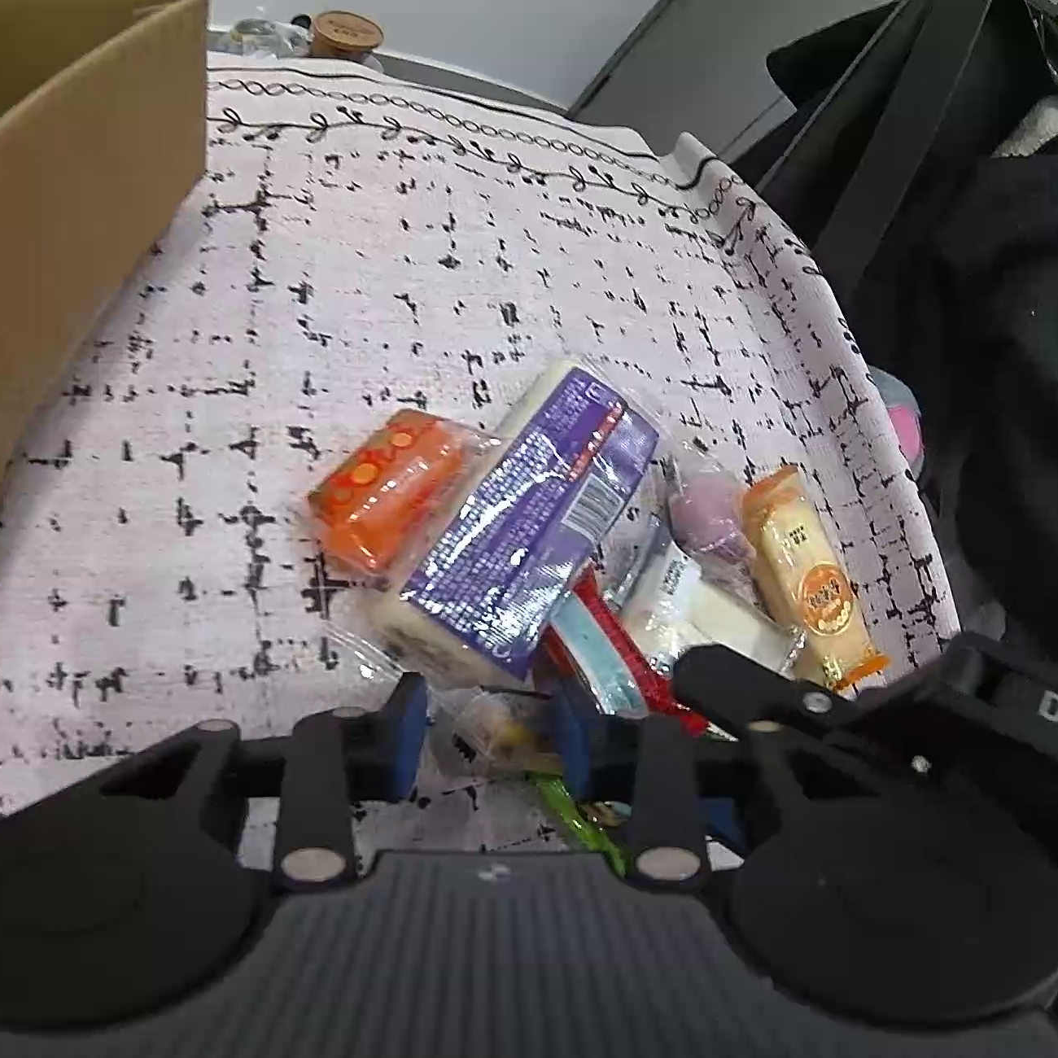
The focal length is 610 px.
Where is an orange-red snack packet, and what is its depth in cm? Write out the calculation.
Pixel: (382, 494)
Edges: (351, 455), (428, 516)
Size in the image = sqrt((428 - 351)^2 + (516 - 455)^2) = 98 px
Real size: about 2.8 cm
Distance from the camera = focal length * real size / size in the image = 610 * 2.8 / 98 = 17.4 cm
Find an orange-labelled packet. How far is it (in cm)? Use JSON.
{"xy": [802, 578], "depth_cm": 22.9}
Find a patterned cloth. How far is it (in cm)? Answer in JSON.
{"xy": [377, 244], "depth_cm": 21.8}
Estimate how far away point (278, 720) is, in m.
0.15
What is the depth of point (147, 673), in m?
0.14
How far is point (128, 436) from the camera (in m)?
0.16
